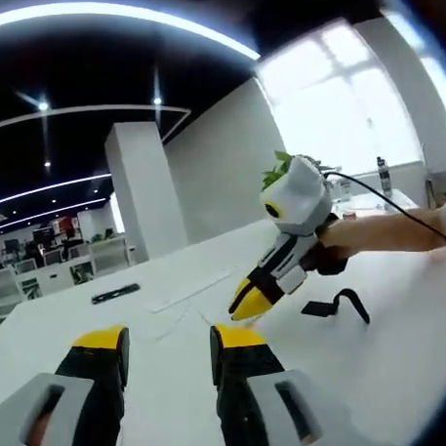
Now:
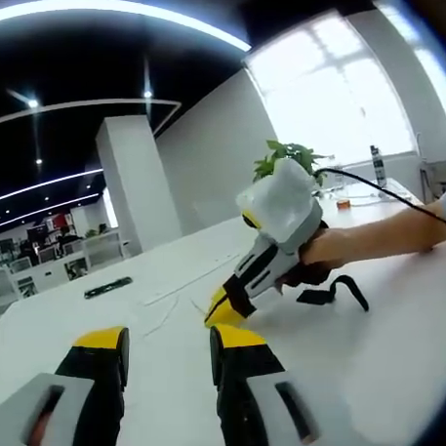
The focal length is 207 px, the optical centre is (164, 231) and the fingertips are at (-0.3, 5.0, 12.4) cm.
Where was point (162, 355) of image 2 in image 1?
[169, 361]
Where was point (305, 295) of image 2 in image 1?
[310, 307]
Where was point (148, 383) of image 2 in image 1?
[154, 387]
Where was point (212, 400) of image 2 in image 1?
[212, 401]
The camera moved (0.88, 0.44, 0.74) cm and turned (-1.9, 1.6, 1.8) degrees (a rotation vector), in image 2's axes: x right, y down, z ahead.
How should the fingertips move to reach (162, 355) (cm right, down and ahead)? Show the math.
Match in image 1: (169, 361)
Lens distortion: too large to triangulate
Depth by eye ≈ 22.6 cm
Right of the camera ≈ -0.3 cm
Down from the camera ≈ 15.7 cm
Offset = (right, down, depth) - fingertips = (-0.3, 15.7, 22.6) - (-0.3, 5.0, 12.4) = (0.0, 10.7, 10.2) cm
Is that point where the fingertips would close? no
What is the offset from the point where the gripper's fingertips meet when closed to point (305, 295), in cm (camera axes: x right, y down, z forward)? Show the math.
Match in image 1: (310, 307)
Lens distortion: too large to triangulate
Depth by eye ≈ 23.6 cm
Right of the camera ≈ 20.3 cm
Down from the camera ≈ 9.2 cm
Offset = (right, down, depth) - fingertips = (20.3, 9.2, 23.6) - (-0.3, 5.0, 12.4) = (20.6, 4.2, 11.2) cm
Is that point where the fingertips would close? no
